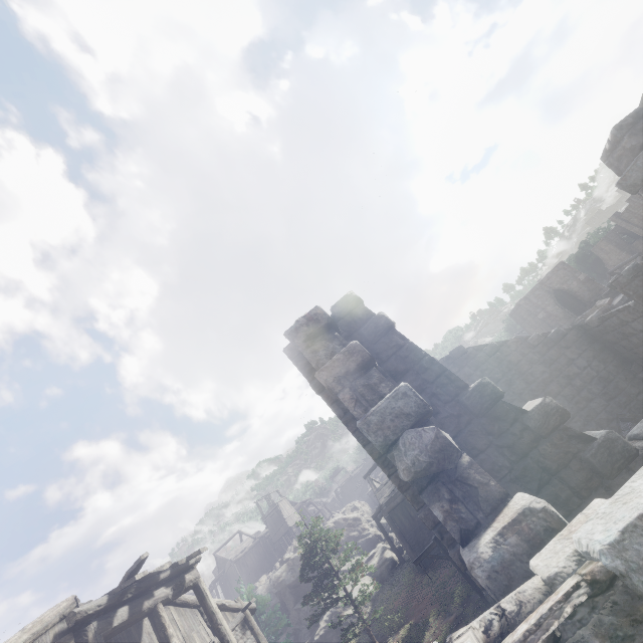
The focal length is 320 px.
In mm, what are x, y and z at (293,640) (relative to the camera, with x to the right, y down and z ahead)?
(-2566, 29626, 29859)

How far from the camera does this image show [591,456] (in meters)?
5.26

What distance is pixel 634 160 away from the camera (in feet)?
22.9

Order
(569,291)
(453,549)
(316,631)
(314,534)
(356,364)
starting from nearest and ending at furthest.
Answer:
(356,364)
(453,549)
(314,534)
(316,631)
(569,291)

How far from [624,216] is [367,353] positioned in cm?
7878

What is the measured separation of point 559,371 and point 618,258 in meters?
71.6

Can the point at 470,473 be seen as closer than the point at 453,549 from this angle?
Yes

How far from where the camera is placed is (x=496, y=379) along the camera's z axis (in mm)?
14461

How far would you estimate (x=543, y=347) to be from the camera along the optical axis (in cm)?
1448

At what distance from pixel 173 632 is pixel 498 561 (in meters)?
11.9

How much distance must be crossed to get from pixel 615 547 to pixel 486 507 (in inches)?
83.5

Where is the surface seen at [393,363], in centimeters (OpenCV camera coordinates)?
(151, 87, 675)

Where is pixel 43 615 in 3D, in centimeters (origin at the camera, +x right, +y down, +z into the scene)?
(-660, 698, 763)

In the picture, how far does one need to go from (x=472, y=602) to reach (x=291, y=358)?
1991 cm

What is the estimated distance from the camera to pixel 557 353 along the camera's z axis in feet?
46.8

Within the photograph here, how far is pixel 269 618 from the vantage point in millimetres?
25469

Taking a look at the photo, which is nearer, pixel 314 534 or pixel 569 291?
pixel 314 534

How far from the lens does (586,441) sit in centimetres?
540

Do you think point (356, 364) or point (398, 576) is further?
point (398, 576)

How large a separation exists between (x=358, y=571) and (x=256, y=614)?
39.1 ft

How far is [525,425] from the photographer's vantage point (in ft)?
18.7

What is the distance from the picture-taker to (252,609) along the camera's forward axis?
15984 millimetres

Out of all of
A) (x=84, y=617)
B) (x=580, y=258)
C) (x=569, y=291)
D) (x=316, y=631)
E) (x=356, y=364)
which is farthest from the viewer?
(x=580, y=258)
